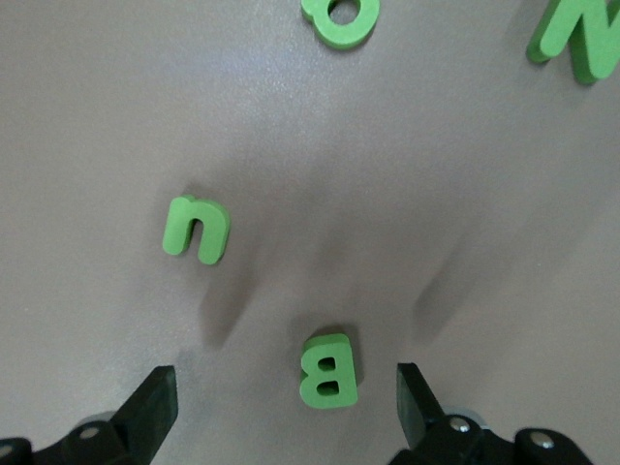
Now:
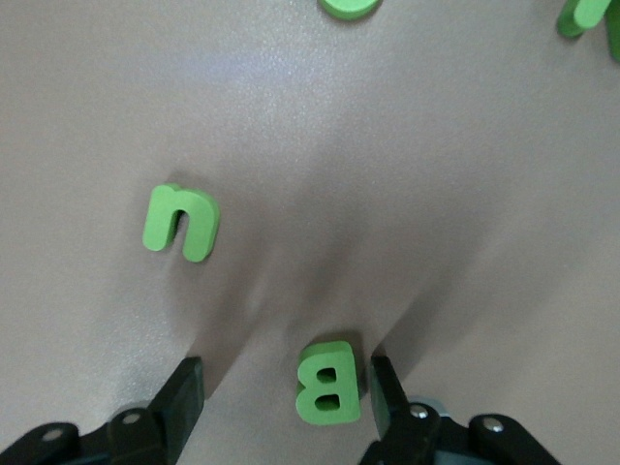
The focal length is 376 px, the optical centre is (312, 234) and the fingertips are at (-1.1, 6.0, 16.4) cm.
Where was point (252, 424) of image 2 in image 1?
[260, 409]
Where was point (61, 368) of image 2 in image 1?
[89, 360]
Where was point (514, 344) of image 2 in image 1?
[500, 333]
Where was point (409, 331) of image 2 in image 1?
[401, 324]
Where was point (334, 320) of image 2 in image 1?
[333, 315]
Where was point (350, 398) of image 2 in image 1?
[348, 384]
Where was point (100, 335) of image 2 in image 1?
[124, 330]
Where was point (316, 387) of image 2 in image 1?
[317, 374]
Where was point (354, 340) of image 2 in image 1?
[350, 333]
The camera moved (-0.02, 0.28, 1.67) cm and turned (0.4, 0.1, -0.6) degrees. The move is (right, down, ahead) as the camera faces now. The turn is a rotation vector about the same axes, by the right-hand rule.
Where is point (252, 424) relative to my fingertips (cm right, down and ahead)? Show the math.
Match in image 1: (260, 409)
Lens distortion: small
With the camera's turn undone = (260, 409) rotated by (-0.4, -0.1, 0.6) degrees = (257, 412)
Parallax in y = 412 − 424 = -12 px
Pixels from centre = 412 − 234 = 178 px
Depth = (focal length × move down − pixels from centre × move ahead) ÷ parallax = (376 × 0.28 − 178 × 1.67) ÷ (-12) = (105.28 − 297.26) ÷ (-12) = -191.98 ÷ (-12) = 16.0 cm
Right of the camera = (x − centre x) × depth ÷ focal length = (252 − 312) × 16.0 ÷ 376 = -2.6 cm
Down from the camera = (y − centre y) × depth ÷ focal length = (424 − 234) × 16.0 ÷ 376 = 8.1 cm
Offset = (right, down, depth) − fingertips = (-2.6, 8.1, 16.0) − (-1.1, 6.0, 16.4) = (-1.5, 2.1, -0.4) cm
If I closed now, would that point be between the fingertips? no
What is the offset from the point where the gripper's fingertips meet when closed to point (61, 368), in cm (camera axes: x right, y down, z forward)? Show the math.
Match in image 1: (89, 360)
Lens distortion: small
With the camera's turn undone = (89, 360) rotated by (-0.4, -0.1, 0.6) degrees = (86, 361)
Parallax in x = 86 − 61 = 25 px
Pixels from centre = 86 − 312 = -226 px
Depth = (focal length × move right − pixels from centre × move ahead) ÷ parallax = (376 × (-0.02) − (-226) × 1.67) ÷ 25 = (-7.52 − (-377.42)) ÷ 25 = 369.9 ÷ 25 = 14.8 cm
Right of the camera ≈ -10.0 cm
Down from the camera ≈ 5.4 cm
Offset = (right, down, depth) − fingertips = (-10.0, 5.4, 14.8) − (-1.1, 6.0, 16.4) = (-8.9, -0.6, -1.6) cm
If I closed now, would that point be between the fingertips? no
